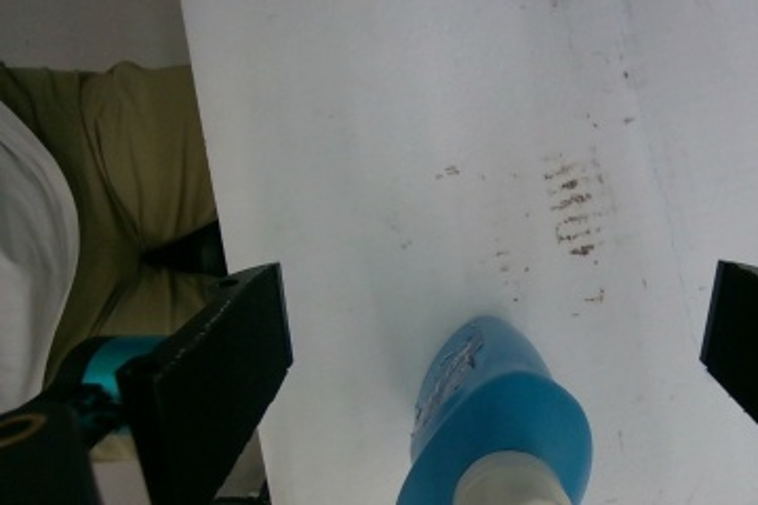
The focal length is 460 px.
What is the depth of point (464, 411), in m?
0.15
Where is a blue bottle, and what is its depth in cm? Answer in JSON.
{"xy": [500, 434], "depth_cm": 13.8}
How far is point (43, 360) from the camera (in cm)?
35.9
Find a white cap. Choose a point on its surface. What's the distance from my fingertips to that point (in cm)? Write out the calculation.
Where the fingertips would meet: at (481, 278), depth ~ 11.2 cm
White cap: at (510, 478), depth ~ 11.8 cm
Forward = object depth - fingertip depth = 11.8 - 11.2 = 0.6 cm
Right of the fingertips ~ 0.8 cm
Down from the fingertips ~ 5.2 cm
Total distance = sqrt(forward**2 + right**2 + down**2) = sqrt(0.6**2 + 0.8**2 + 5.2**2) = 5.3 cm
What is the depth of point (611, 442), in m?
0.30
